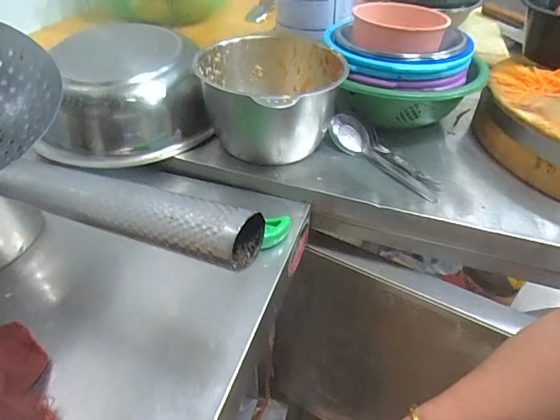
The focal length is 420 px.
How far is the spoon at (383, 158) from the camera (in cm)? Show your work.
Edges: (331, 118), (436, 202)
Real size across the line of sight ≈ 16.7 cm
Apparent size = √((436 - 331)² + (202 - 118)²) = 134 px
Distance = focal length · real size / apparent size = 420 · 16.7 / 134 = 52.3 cm
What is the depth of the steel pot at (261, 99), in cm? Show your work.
Edges: (192, 68), (348, 68)
Real size across the line of sight ≈ 19.2 cm
Apparent size = 348 - 192 = 156 px
Distance = focal length · real size / apparent size = 420 · 19.2 / 156 = 51.7 cm
